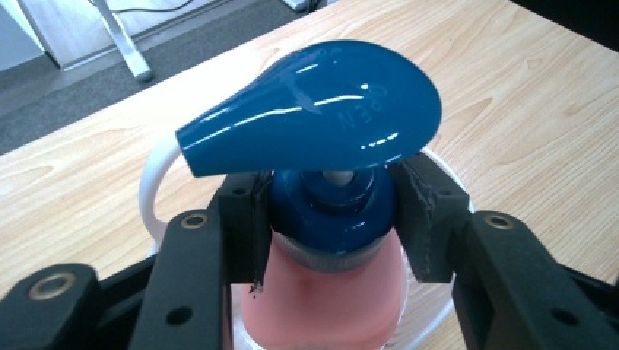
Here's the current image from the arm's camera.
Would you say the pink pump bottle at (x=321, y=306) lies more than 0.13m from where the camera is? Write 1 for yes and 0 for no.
0
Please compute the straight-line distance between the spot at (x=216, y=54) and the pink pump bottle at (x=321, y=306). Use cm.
141.3
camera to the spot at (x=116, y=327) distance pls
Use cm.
6.2
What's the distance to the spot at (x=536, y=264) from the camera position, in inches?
2.4
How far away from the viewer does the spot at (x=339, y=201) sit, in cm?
8.5
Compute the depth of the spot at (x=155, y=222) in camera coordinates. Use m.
0.103
